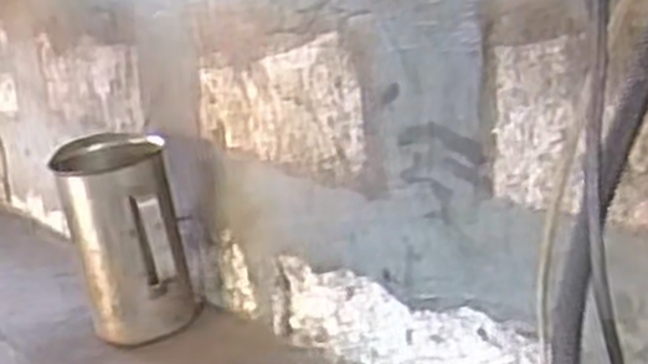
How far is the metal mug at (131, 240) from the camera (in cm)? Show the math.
Endpoints: (102, 132), (161, 338)
Actual size ≈ 23.0 cm
Apparent size = √((161 - 102)² + (338 - 132)²) = 214 px
Focal length ≈ 960 px
Distance = focal length × actual size / apparent size = 960 × 23.0 / 214 = 103.2 cm
